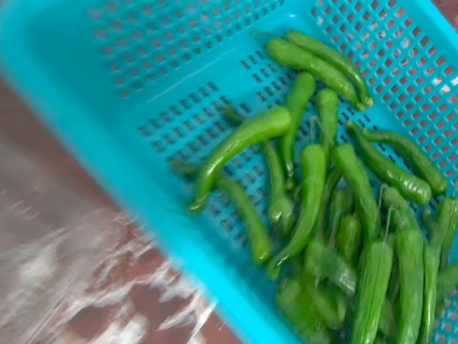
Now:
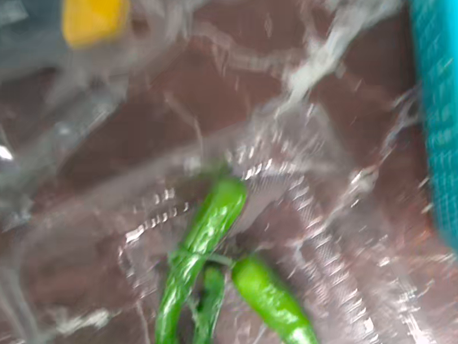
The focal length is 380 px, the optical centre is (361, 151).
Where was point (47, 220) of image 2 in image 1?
out of view
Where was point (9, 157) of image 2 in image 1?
out of view
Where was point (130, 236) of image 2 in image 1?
out of view
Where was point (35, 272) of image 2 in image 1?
out of view
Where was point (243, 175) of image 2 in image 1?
out of view
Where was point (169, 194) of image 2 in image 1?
out of view
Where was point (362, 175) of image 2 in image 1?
out of view
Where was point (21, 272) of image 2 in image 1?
out of view
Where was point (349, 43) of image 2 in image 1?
out of view
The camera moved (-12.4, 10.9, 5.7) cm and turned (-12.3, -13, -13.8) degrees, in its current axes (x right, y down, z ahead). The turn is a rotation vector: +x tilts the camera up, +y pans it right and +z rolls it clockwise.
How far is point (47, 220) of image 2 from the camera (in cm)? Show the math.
Match in image 1: out of view, so can't triangulate
Estimated depth ≈ 17.9 cm
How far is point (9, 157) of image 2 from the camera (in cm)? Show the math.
Match in image 1: out of view, so can't triangulate
Estimated depth ≈ 17.6 cm
